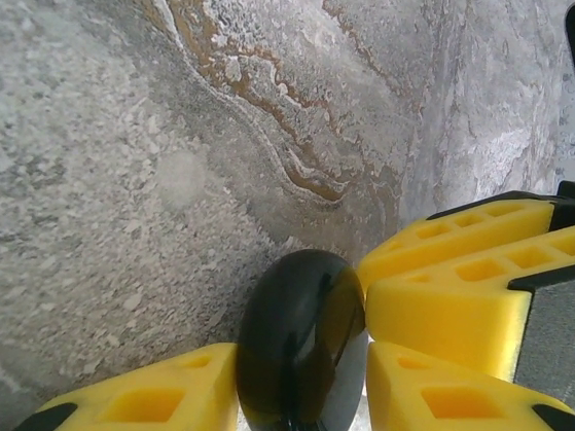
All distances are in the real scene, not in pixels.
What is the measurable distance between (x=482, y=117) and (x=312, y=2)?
6.97 inches

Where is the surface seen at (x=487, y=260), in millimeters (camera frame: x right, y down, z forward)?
(47, 11, 94)

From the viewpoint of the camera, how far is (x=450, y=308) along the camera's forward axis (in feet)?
0.271

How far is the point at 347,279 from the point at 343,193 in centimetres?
4.7

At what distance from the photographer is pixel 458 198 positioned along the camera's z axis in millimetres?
230

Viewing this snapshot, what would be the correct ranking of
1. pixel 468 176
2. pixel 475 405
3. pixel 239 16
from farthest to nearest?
pixel 468 176 > pixel 239 16 > pixel 475 405

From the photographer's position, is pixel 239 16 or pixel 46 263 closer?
pixel 46 263

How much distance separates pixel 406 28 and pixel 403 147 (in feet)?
0.160

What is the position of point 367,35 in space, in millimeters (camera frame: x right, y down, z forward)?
(29, -65, 144)

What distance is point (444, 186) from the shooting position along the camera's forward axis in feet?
0.699

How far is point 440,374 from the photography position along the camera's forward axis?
7.2cm

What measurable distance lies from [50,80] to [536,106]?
0.420 m

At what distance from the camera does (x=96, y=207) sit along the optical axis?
0.077 meters

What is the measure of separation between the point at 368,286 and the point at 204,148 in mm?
57

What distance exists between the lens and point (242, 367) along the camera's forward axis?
0.087 metres

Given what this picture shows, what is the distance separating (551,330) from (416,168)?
0.118 metres

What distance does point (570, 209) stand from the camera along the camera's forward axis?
0.109 meters

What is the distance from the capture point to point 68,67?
0.071 m

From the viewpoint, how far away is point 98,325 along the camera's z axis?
8.0 cm

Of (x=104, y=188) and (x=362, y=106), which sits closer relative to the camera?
(x=104, y=188)

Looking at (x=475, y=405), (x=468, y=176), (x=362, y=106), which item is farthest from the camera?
(x=468, y=176)

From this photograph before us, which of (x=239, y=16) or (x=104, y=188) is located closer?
(x=104, y=188)

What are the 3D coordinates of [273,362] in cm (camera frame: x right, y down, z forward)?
(-0.3, 3.0, 8.3)
